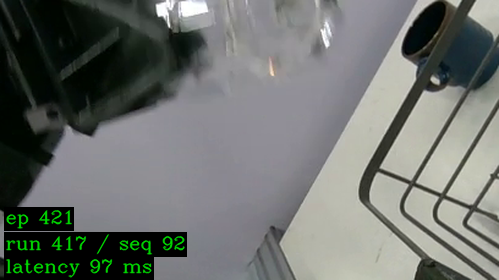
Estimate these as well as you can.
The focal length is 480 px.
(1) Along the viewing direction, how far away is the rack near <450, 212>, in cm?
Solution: 44.6
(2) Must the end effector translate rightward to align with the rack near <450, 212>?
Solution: yes
